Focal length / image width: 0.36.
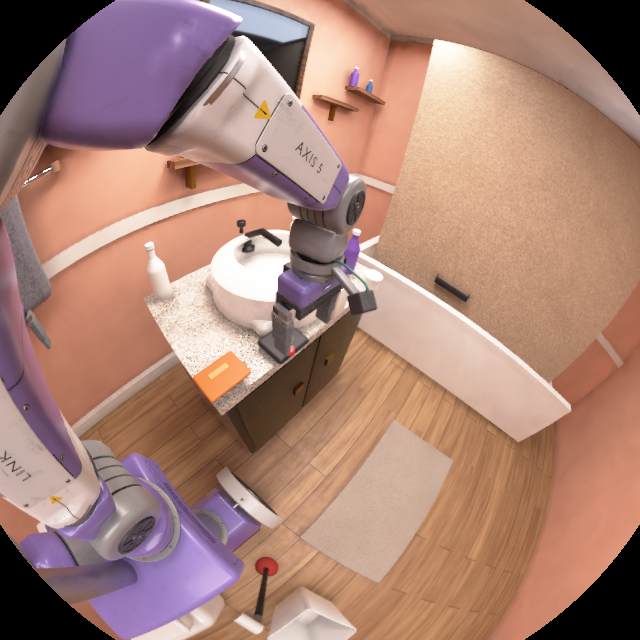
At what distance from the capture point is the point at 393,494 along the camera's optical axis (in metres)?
1.014

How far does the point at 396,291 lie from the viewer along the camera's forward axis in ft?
4.778

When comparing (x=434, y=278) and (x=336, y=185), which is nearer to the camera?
(x=336, y=185)

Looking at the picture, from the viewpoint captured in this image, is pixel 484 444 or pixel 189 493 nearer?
pixel 189 493

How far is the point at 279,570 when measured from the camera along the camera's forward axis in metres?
0.644

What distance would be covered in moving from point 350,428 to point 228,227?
4.683ft

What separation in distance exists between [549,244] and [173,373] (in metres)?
2.597

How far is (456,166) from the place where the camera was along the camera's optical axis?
1.011 metres

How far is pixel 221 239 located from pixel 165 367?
94.3cm

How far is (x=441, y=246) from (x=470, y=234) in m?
0.232

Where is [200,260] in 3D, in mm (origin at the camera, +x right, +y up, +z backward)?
(-696, 346, -1178)

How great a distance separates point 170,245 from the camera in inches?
37.83

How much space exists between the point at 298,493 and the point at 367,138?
271.7 centimetres

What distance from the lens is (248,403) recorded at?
0.646m

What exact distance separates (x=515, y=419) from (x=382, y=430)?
1114 millimetres

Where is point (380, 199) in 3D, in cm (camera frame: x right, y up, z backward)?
(56.5, 112.5, -188.4)

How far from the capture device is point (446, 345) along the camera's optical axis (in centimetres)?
138.5

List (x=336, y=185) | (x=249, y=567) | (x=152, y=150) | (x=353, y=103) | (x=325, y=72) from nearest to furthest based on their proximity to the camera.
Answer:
(x=152, y=150) < (x=336, y=185) < (x=249, y=567) < (x=325, y=72) < (x=353, y=103)

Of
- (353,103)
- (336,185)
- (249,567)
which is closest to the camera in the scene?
(336,185)

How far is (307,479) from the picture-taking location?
1.052 m

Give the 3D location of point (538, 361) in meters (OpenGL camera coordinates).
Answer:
(1.675, -0.318, -1.164)

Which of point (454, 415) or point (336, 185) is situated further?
point (454, 415)

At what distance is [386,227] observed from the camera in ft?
5.159
